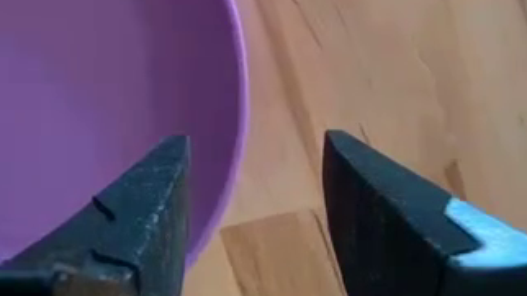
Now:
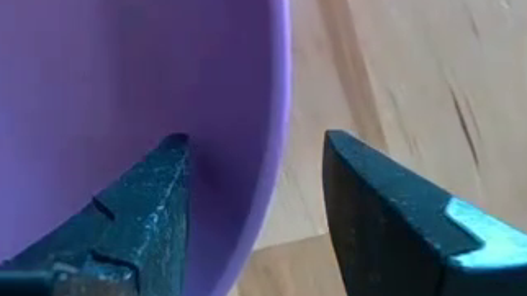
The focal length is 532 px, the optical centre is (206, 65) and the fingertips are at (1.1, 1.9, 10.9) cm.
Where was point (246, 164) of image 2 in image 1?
[222, 156]
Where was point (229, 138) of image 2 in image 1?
[210, 137]
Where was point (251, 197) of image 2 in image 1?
[225, 179]
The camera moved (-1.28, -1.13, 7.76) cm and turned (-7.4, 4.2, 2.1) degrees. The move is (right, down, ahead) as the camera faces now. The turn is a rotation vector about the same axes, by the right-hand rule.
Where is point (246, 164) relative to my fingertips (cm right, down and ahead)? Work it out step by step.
In image 1: (222, 156)
Lens distortion: small
Corrected for the turn = (222, 156) rotated by (7.4, -4.2, -2.1) degrees = (185, 87)
Shift in y = 87 - 164 = -77 px
Pixels from centre = 87 - 65 = 22 px
Depth = (focal length · move down - pixels from centre · move ahead) / shift = (532 · (-1.13) - 22 · 7.76) / (-77) = (-601.16 - 170.72) / (-77) = -771.88 / (-77) = 10.0 cm
Right of the camera = (x - centre x) · depth / focal length = (246 - 206) · 10.0 / 532 = 0.8 cm
Down from the camera = (y - centre y) · depth / focal length = (164 - 65) · 10.0 / 532 = 1.9 cm
From the fingertips = (right, down, depth) - fingertips = (0.8, 1.9, 10.0) - (1.1, 1.9, 10.9) = (-0.3, 0.0, -0.9) cm
Is that point where the fingertips would close? yes
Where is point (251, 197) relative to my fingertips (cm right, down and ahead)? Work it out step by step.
In image 1: (225, 179)
Lens distortion: small
Corrected for the turn = (225, 179) rotated by (7.4, -4.2, -2.1) degrees = (189, 109)
Shift in y = 109 - 197 = -88 px
Pixels from centre = 109 - 65 = 44 px
Depth = (focal length · move down - pixels from centre · move ahead) / shift = (532 · (-1.13) - 44 · 7.76) / (-88) = (-601.16 - 341.44) / (-88) = -942.6 / (-88) = 10.7 cm
Right of the camera = (x - centre x) · depth / focal length = (251 - 206) · 10.7 / 532 = 0.9 cm
Down from the camera = (y - centre y) · depth / focal length = (197 - 65) · 10.7 / 532 = 2.7 cm
From the fingertips = (right, down, depth) - fingertips = (0.9, 2.7, 10.7) - (1.1, 1.9, 10.9) = (-0.2, 0.8, -0.2) cm
Is that point where the fingertips would close? yes
